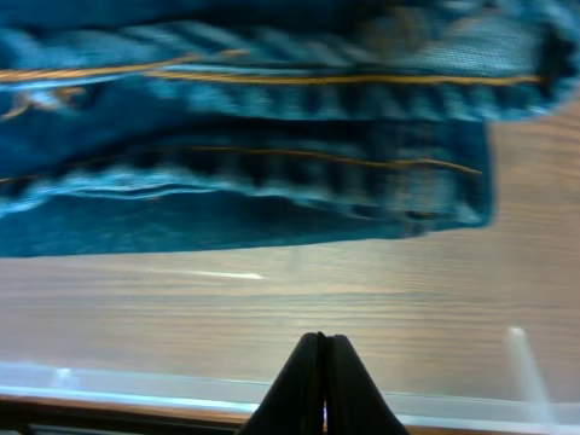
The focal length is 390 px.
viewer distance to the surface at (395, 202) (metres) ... 0.203
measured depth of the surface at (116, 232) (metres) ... 0.238
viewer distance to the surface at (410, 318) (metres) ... 0.274
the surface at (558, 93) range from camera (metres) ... 0.172
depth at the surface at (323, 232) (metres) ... 0.219
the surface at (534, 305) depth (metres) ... 0.252
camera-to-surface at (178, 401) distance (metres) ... 0.374
